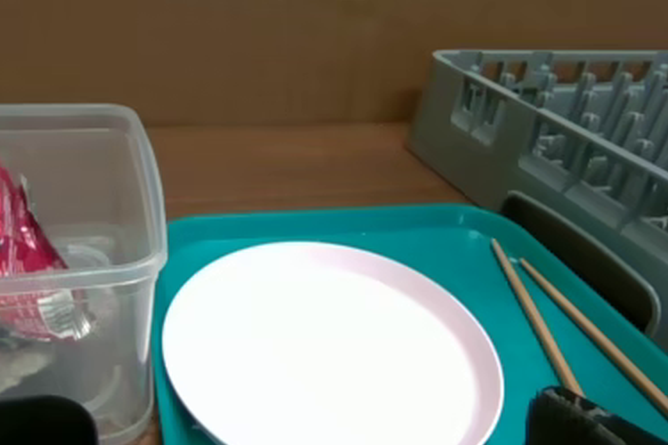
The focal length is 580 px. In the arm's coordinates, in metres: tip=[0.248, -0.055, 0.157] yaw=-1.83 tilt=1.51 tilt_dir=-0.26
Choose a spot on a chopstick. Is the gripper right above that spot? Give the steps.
Chopstick: pixel (549, 346)
Spot straight below the gripper: below the picture
Error right in the picture ~ 0.201 m
Error up in the picture ~ 0.202 m
Picture right, in the arm's axes = (cos(yaw), sin(yaw)) = (cos(-1.83), sin(-1.83)) = (-0.256, -0.967)
Picture up, in the arm's axes = (-sin(yaw), cos(yaw)) = (0.967, -0.256)
Move = error right * picture right + error up * picture up = 0.201 * (-0.256, -0.967) + 0.202 * (0.967, -0.256) = (0.144, -0.246) m
New position = tip + move = (0.248, -0.055) + (0.144, -0.246) = (0.392, -0.301) m
Distance to move = sqrt(0.144**2 + (-0.246)**2) = 0.285 m
Lined up (within 0.02 m)? 0.285 >= 0.02, so no
